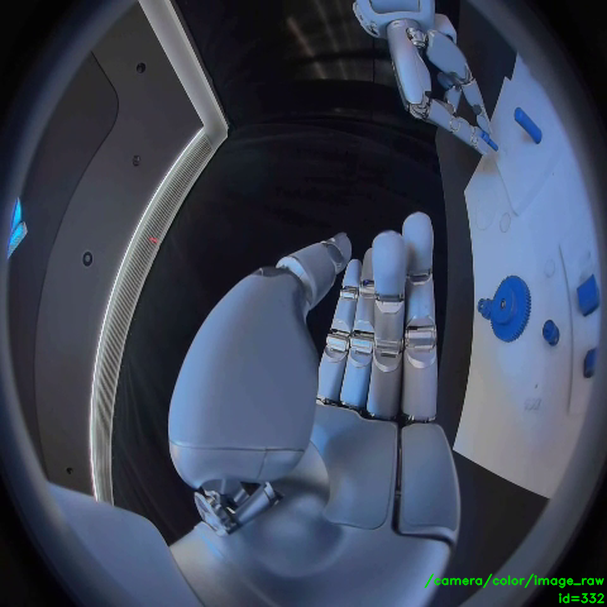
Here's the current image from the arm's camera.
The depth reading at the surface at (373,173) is 76 cm.
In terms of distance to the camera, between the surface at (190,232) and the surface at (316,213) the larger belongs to the surface at (190,232).
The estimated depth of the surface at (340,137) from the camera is 86 cm.
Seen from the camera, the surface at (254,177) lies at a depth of 92 cm.
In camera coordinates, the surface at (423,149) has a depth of 74 cm.
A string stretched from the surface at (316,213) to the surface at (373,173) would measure 36 cm.
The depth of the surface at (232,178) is 97 cm.
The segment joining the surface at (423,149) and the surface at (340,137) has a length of 51 cm.
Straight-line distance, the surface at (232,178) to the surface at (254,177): 19 cm.
